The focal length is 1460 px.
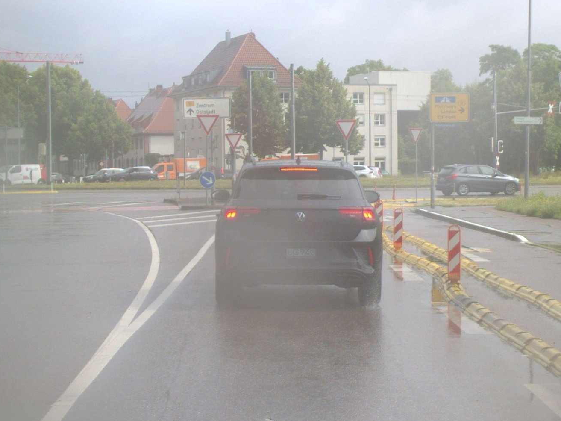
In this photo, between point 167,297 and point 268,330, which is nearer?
point 268,330

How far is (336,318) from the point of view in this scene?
14684 mm

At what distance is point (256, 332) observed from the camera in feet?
48.3

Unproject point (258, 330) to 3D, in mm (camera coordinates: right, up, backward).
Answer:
(-224, -1191, -14674)

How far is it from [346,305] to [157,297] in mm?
3013

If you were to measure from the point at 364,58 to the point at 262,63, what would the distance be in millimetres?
3908

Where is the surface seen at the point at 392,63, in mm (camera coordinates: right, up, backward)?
(4331, 5667, -56750)

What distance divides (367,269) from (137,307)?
2553 mm

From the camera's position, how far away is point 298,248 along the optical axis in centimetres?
1465

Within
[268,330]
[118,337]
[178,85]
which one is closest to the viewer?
[118,337]

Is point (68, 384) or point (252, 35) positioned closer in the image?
point (68, 384)

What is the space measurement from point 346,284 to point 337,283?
108mm

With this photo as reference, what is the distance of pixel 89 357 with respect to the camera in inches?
466

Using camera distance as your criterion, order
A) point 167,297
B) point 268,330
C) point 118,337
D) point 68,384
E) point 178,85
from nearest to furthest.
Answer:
point 68,384, point 118,337, point 268,330, point 167,297, point 178,85

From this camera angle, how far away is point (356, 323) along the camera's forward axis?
14.6 meters

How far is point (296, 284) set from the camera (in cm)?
1476

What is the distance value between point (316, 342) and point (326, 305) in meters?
0.41

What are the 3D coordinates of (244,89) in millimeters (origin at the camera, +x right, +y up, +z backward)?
(-1401, 4627, -56217)

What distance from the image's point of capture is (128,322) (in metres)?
14.6

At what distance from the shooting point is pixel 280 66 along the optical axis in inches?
2213

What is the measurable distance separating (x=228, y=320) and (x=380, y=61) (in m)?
38.1

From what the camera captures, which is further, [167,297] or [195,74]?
[195,74]

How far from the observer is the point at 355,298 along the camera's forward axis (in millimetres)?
14589
